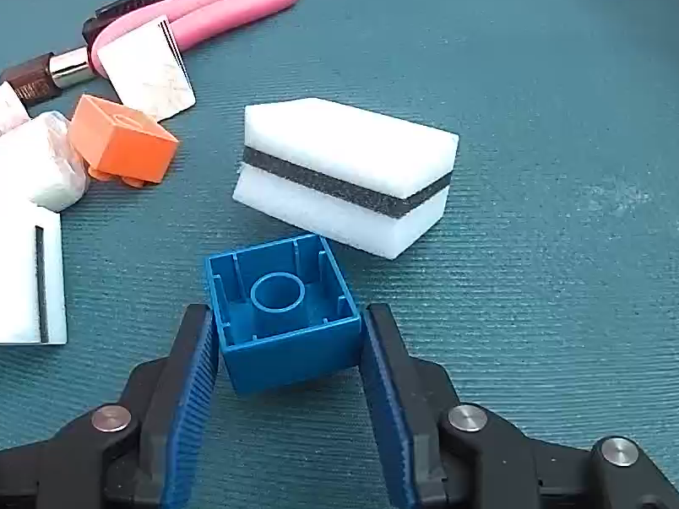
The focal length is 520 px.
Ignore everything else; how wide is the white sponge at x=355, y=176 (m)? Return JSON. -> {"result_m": 0.036}
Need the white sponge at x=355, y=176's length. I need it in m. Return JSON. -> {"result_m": 0.057}
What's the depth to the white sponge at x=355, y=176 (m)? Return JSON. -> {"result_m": 0.125}
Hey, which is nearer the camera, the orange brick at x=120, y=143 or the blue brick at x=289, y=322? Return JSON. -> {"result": "blue brick"}
